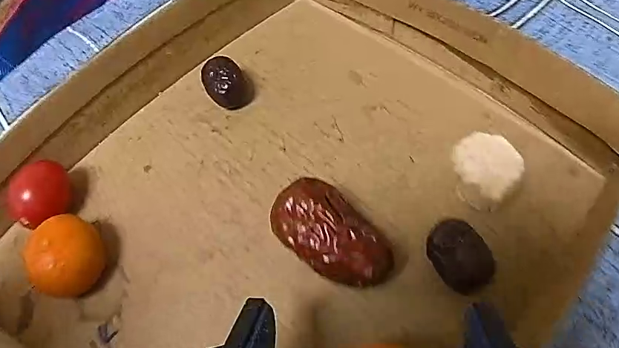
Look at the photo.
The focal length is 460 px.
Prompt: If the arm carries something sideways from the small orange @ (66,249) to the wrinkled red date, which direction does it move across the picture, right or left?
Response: right

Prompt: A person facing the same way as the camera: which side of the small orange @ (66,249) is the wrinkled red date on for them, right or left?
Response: right

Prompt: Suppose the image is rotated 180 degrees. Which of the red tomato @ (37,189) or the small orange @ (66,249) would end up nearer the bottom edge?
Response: the red tomato

